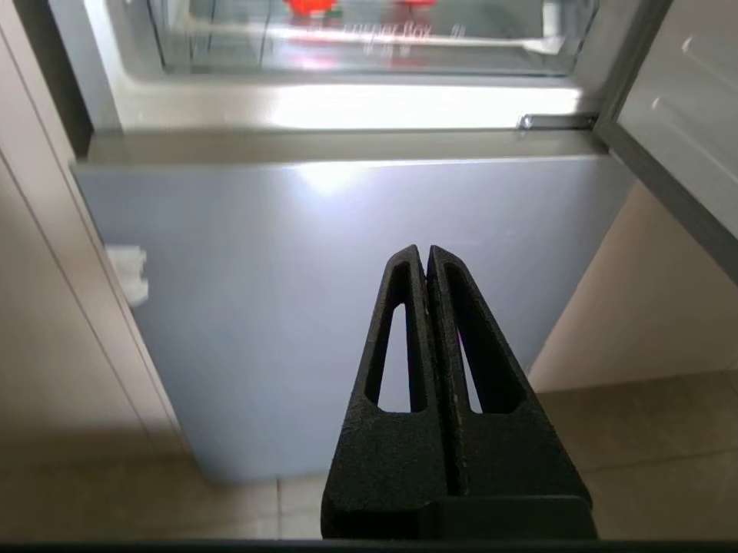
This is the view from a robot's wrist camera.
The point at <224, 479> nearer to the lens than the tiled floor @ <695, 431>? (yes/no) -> Yes
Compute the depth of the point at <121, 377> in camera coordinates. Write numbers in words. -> Eight hundred six millimetres
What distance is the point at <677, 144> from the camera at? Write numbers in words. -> Four hundred twenty-two millimetres
